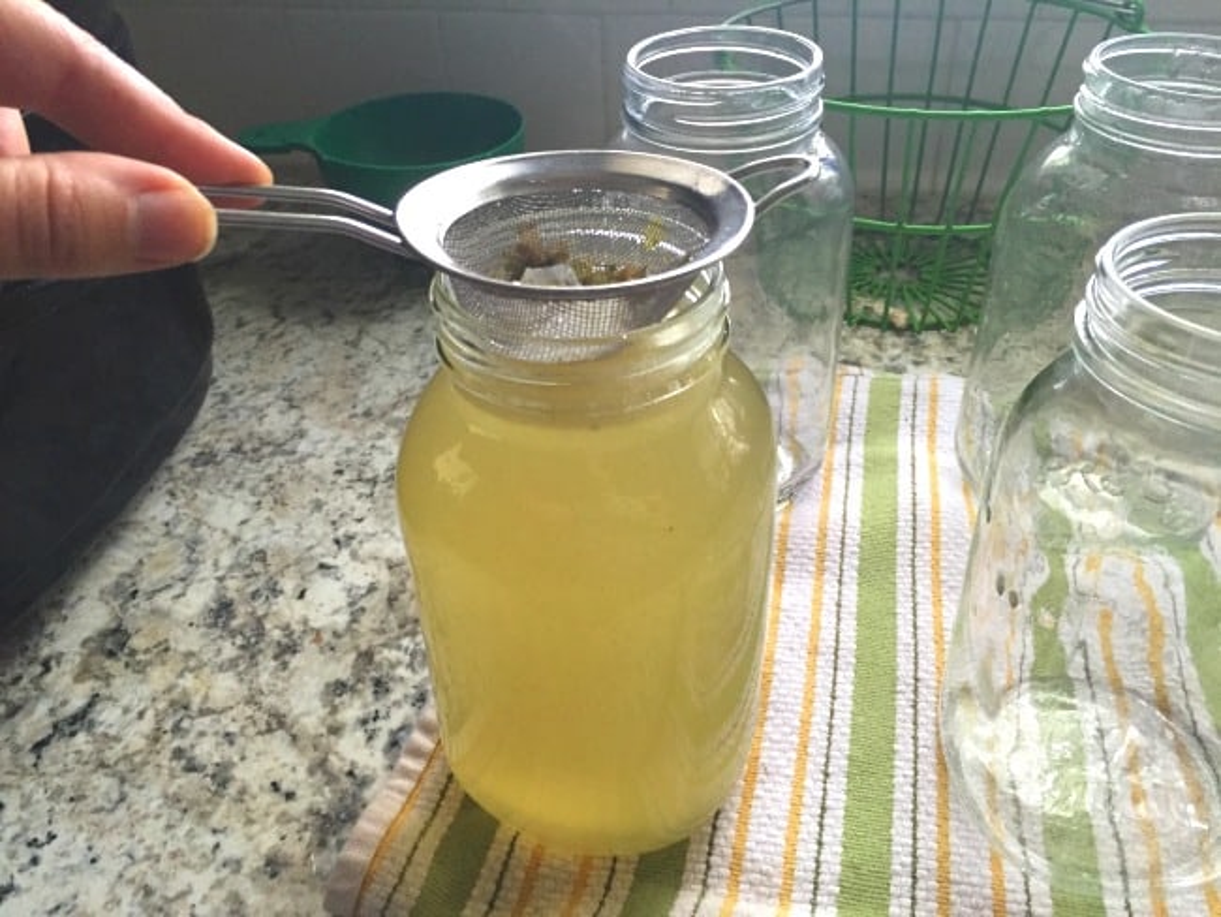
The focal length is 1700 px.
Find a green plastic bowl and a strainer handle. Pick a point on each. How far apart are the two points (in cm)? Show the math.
Green plastic bowl: at (395, 138), depth ≈ 80.0 cm
Strainer handle: at (312, 222), depth ≈ 38.2 cm
Gap in the image plane ≈ 10.4 cm
Depth gap = 80.0 − 38.2 = 41.8 cm
Distance = √(gap in the image plane² + depth gap²) = √(10.4² + 41.8²) = 43.1 cm
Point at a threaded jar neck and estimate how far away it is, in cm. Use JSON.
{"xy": [581, 357], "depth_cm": 40.0}
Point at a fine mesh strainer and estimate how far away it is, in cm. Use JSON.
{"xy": [549, 230], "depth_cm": 43.9}
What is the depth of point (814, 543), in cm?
57.1
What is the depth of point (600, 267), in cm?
44.0
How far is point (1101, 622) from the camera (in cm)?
53.6
